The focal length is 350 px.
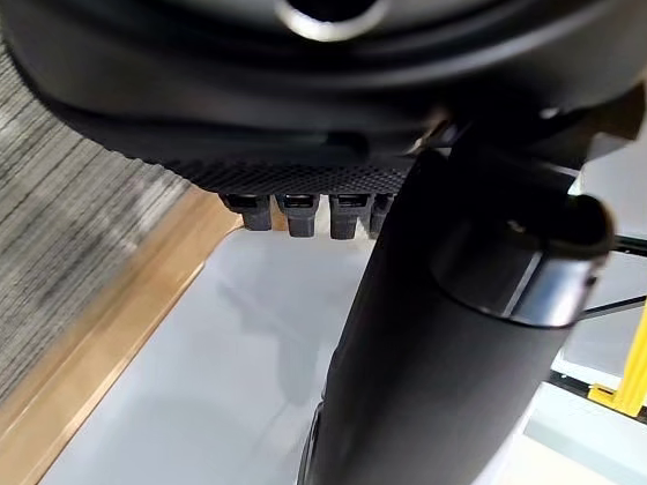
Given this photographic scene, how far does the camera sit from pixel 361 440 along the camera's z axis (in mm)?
70

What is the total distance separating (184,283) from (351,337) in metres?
0.38

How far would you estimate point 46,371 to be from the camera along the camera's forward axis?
44.7 centimetres

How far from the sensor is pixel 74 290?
47.9cm

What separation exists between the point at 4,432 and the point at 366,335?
574 mm

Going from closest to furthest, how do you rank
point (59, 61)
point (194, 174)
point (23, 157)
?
point (59, 61)
point (194, 174)
point (23, 157)

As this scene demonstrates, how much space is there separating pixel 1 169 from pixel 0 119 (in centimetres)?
5.5

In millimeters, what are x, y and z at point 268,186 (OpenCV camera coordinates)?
(-14, -14, 91)

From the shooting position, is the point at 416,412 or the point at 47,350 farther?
the point at 47,350

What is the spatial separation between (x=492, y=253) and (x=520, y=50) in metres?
0.03

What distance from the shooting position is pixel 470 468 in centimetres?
6.9

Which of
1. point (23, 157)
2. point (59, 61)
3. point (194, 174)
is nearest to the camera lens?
point (59, 61)

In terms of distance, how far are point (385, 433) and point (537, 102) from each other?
0.211 ft

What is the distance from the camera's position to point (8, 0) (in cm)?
4.4

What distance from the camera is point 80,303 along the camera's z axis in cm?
48.7

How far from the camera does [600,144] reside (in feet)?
0.19

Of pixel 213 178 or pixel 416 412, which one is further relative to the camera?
pixel 213 178

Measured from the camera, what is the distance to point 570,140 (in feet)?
0.19

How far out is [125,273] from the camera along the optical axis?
0.49 m

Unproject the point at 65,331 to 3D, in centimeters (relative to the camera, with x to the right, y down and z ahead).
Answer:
(-35.6, 12.4, 47.9)

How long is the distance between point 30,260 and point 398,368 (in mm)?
539

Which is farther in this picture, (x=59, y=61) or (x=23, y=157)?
(x=23, y=157)

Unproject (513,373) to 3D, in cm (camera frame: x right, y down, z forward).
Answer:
(3.3, 2.3, 5.9)
